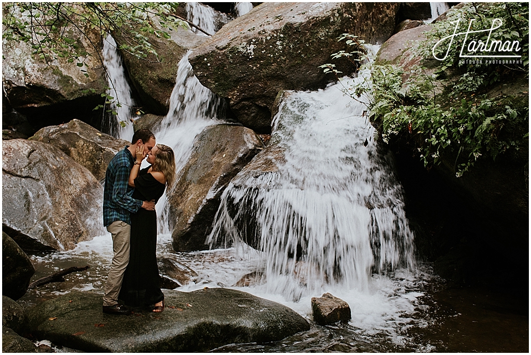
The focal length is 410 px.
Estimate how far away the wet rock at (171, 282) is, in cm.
570.3
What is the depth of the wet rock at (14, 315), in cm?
421.5
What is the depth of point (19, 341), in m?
3.479
